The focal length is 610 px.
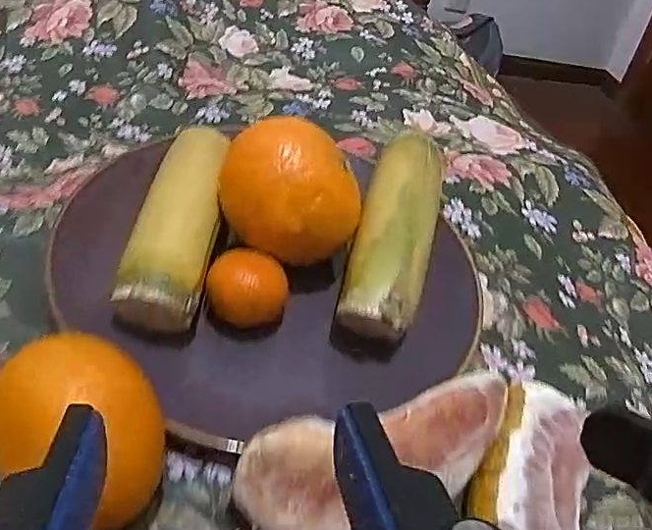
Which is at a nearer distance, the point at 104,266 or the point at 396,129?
the point at 104,266

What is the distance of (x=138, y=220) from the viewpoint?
247 millimetres

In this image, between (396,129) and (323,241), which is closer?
(323,241)

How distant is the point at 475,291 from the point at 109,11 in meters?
0.408

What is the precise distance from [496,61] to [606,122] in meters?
0.755

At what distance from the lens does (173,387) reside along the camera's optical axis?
0.722 ft

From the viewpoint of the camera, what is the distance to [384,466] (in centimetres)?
9.9

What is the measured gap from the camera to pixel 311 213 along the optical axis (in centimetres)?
24.8

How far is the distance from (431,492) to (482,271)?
23.0 cm

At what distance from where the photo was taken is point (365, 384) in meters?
0.244

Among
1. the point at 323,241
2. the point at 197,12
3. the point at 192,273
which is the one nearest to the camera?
the point at 192,273

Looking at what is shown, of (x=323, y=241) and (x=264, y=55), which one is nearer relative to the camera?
(x=323, y=241)

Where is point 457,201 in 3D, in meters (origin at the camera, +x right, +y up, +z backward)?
(0.077, 0.037, -0.347)

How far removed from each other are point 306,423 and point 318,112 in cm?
29.4

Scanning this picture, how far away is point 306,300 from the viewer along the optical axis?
271 millimetres

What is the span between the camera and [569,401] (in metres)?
0.254

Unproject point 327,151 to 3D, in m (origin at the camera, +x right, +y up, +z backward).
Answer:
(0.001, 0.049, -0.257)

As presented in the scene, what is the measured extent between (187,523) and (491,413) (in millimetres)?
114

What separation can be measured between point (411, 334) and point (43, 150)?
0.903 feet

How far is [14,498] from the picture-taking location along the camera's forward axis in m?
0.076

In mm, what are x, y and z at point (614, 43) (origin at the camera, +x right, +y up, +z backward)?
(1202, 876, -2140)

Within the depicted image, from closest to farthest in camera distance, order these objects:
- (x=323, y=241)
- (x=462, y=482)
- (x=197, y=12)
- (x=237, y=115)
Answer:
(x=462, y=482) → (x=323, y=241) → (x=237, y=115) → (x=197, y=12)

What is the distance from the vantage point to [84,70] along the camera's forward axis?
438 millimetres
